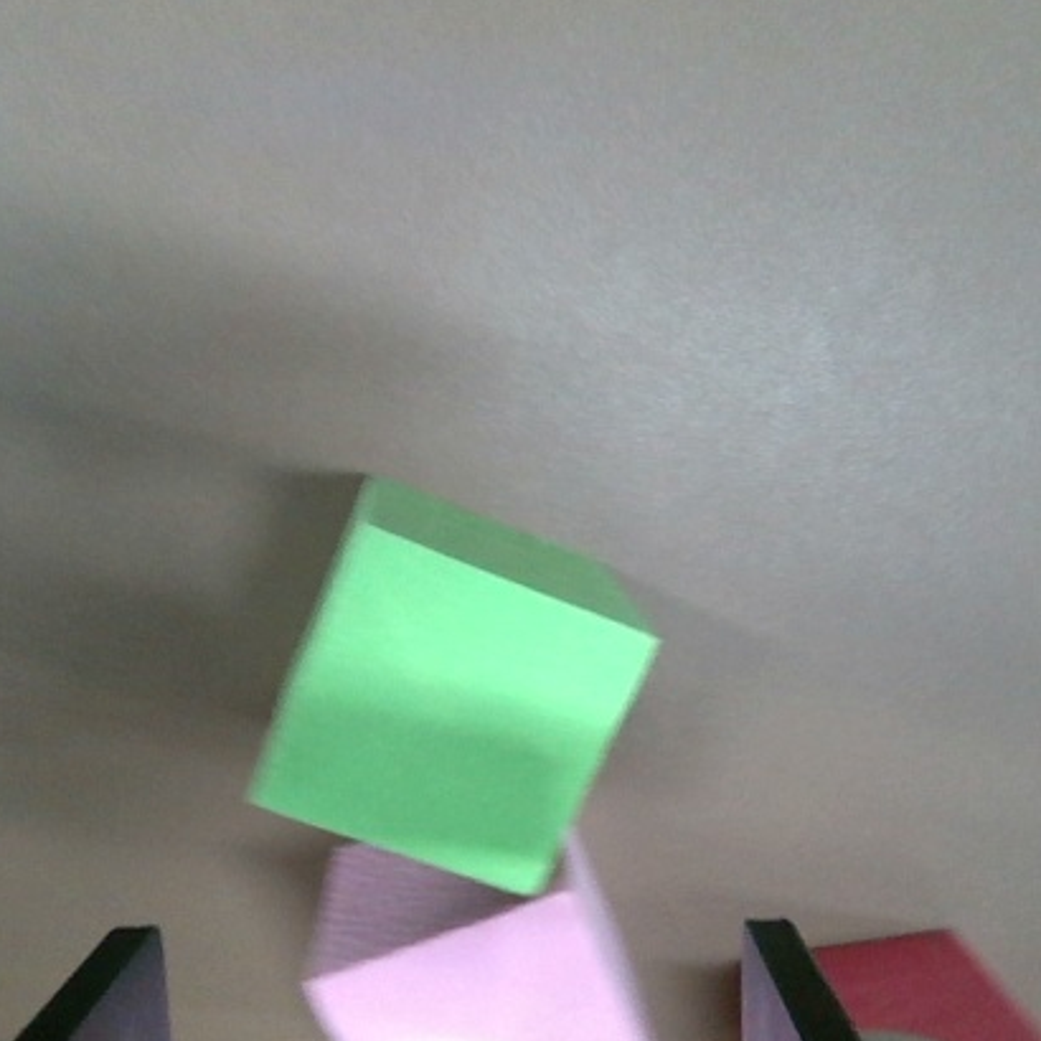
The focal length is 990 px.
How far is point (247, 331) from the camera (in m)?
0.223
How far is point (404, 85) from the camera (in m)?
0.213
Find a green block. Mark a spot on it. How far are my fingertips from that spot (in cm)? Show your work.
Where the fingertips would meet: pixel (456, 935), depth ≈ 16.4 cm
Green block: pixel (473, 661), depth ≈ 18.6 cm
Ahead = object depth − fingertip depth = 18.6 − 16.4 = 2.2 cm
Right of the fingertips ≈ 0.2 cm
Down from the fingertips ≈ -4.4 cm
Straight-line distance = √(ahead² + right² + down²) = √(2.2² + 0.2² + (-4.4)²) = 4.9 cm
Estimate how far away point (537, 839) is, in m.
0.197
